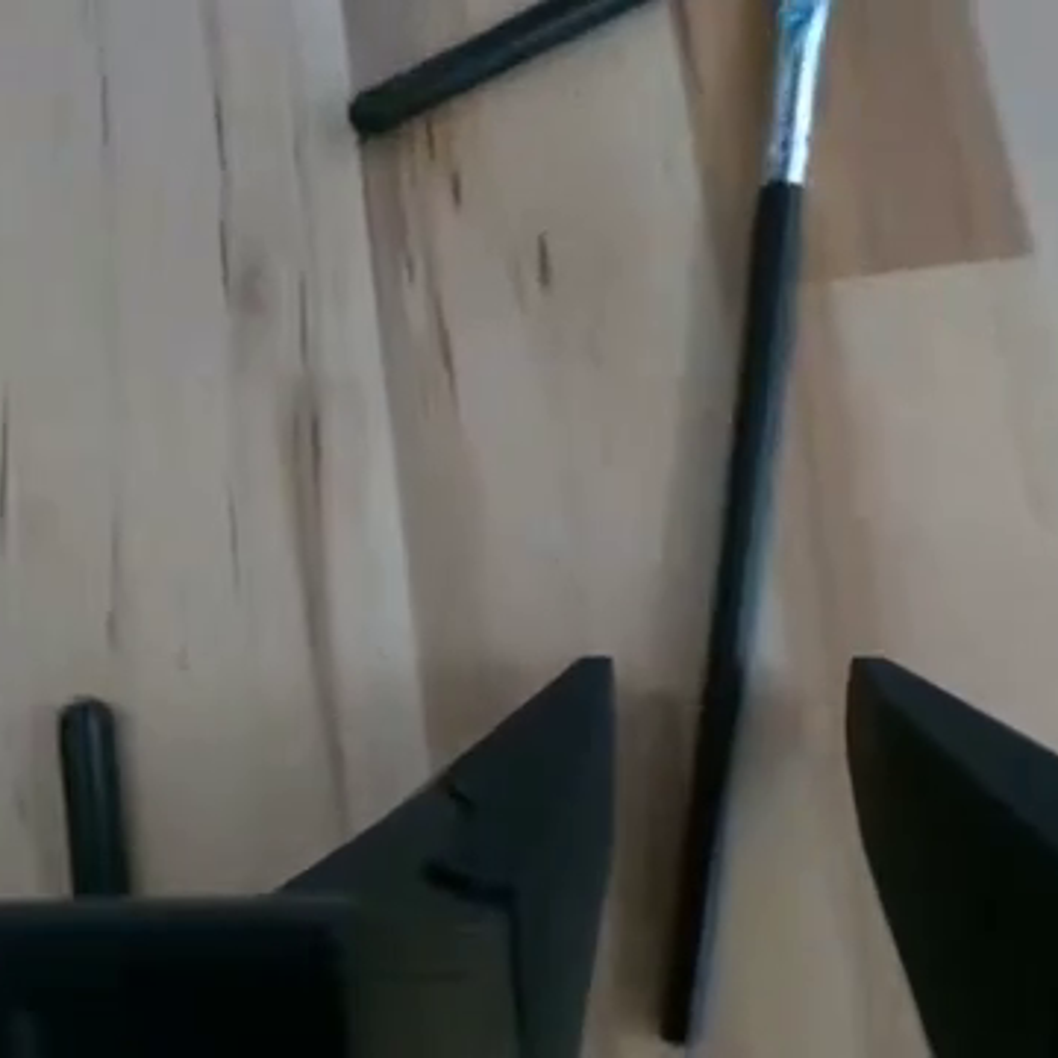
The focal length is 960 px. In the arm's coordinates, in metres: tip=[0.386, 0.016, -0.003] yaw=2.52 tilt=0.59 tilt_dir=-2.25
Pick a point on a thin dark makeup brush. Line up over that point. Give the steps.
Thin dark makeup brush: at (742, 442)
Going straight down, the gripper lands at: (738, 694)
Offset right in the image ≈ 0.001 m
Offset up in the image ≈ 0.031 m
Image right, in the arm's axes = (cos(yaw), sin(yaw)) = (cos(2.52), sin(2.52)) = (-0.813, 0.582)
Image up, in the arm's axes = (-sin(yaw), cos(yaw)) = (-0.582, -0.813)
Move = offset right × image right + offset up × image up = 0.001 × (-0.813, 0.582) + 0.031 × (-0.582, -0.813) = (-0.019, -0.025) m
Goal = tip + move = (0.386, 0.016) + (-0.019, -0.025) = (0.367, -0.009) m
Length of the move = √((-0.019)² + (-0.025)²) = 0.031 m
Lined up to begin with (within 0.02 m)? 0.031 ≥ 0.02, so no
